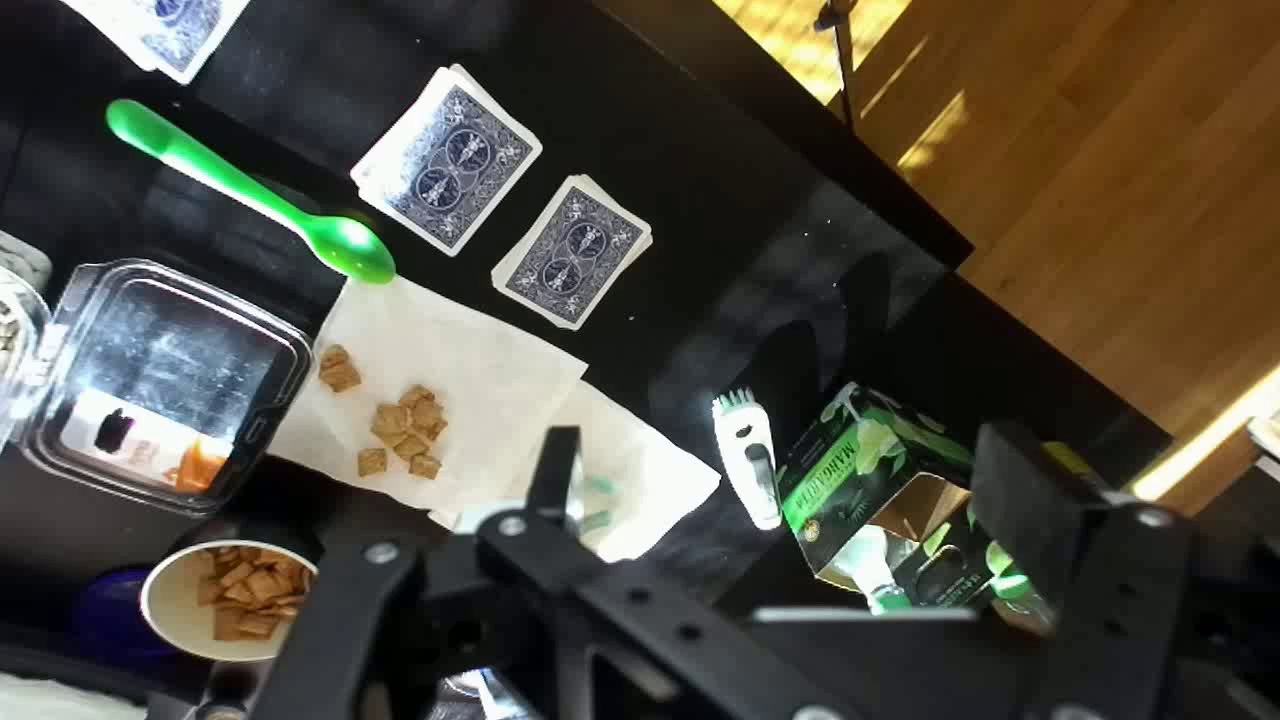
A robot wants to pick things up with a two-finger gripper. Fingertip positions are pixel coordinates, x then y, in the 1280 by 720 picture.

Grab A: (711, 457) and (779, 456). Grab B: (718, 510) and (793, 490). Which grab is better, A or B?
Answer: A

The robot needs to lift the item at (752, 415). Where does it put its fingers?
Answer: [[713, 468], [778, 455]]

